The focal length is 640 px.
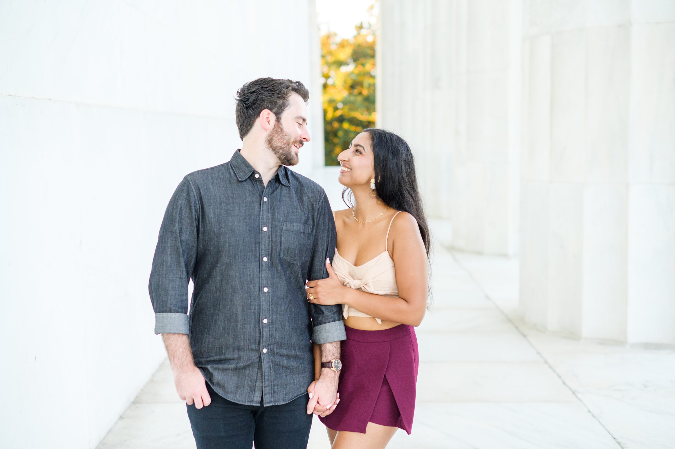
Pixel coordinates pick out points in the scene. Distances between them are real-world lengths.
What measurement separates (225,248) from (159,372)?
394 centimetres

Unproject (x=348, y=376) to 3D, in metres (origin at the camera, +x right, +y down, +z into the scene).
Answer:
(0.05, 0.75, 3.14)

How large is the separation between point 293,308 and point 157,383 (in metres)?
3.56

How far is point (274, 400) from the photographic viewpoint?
260 cm

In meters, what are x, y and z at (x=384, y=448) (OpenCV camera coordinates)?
(0.23, 1.12, 3.20)

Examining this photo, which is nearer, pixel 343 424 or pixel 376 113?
pixel 343 424

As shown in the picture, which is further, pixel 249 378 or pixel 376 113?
pixel 376 113

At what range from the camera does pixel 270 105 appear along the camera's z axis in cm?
267

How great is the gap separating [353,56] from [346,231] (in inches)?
2153

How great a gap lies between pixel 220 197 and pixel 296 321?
61 centimetres

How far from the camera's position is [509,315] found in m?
8.17

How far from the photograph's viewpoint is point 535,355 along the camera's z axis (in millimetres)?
6555

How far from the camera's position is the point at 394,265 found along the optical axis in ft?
10.4

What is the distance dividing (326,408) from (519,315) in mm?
5855

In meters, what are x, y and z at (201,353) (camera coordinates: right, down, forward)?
(-0.56, 0.53, 2.64)

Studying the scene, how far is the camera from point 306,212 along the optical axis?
2.74m

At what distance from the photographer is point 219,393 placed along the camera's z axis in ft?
8.47

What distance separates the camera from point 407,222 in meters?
3.19

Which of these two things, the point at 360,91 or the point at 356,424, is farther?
the point at 360,91

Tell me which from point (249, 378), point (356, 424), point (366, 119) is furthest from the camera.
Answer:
point (366, 119)

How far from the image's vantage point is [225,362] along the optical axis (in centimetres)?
262

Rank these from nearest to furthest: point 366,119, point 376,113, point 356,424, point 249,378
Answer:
point 249,378
point 356,424
point 376,113
point 366,119

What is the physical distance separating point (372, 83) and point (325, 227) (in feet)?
178
